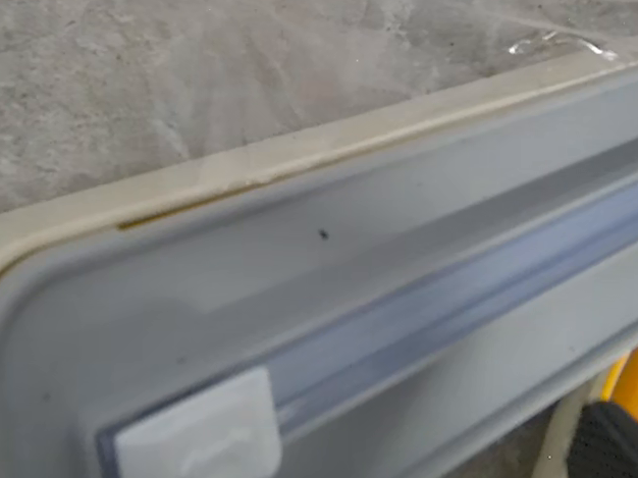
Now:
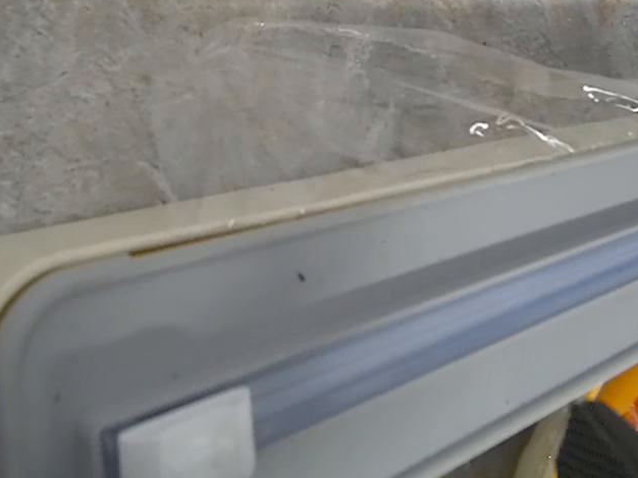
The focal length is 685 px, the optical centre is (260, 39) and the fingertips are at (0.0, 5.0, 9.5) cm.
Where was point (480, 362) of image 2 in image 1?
[530, 314]
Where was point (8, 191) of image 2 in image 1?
[9, 146]
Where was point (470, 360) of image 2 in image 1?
[519, 312]
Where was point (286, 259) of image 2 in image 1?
[306, 215]
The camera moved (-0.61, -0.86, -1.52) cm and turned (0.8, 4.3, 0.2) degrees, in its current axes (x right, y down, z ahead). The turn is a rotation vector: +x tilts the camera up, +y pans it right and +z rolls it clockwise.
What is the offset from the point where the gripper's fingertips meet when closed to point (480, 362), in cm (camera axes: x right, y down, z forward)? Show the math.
In image 1: (530, 314)
Lens distortion: small, but non-square pixels can throw off triangulation
Estimated depth ≈ 12.4 cm
Right of the camera ≈ 4.0 cm
Down from the camera ≈ 5.5 cm
From the fingertips = (right, down, depth) − fingertips = (4.0, 5.5, 12.4) − (0.0, 5.0, 9.5) = (4.0, 0.5, 2.9) cm
If I closed now, would that point be between the fingertips? no
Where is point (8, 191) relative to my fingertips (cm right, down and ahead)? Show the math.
In image 1: (9, 146)
Lens distortion: small
Corrected for the turn = (9, 146) rotated by (-0.8, -4.3, -0.2) degrees = (-51, 160)
Parallax in x = -51 − 8 = -59 px
Pixels from centre = -51 − 260 = -311 px
Depth = (focal length × move right − pixels from centre × move ahead) ÷ parallax = (685 × (-0.61) − (-311) × (-1.52)) ÷ (-59) = (-417.85 − 472.72) ÷ (-59) = -890.57 ÷ (-59) = 15.1 cm
Right of the camera ≈ -5.5 cm
Down from the camera ≈ 3.1 cm
From the fingertips = (right, down, depth) − fingertips = (-5.5, 3.1, 15.1) − (0.0, 5.0, 9.5) = (-5.5, -1.9, 5.6) cm
If I closed now, would that point be between the fingertips? no
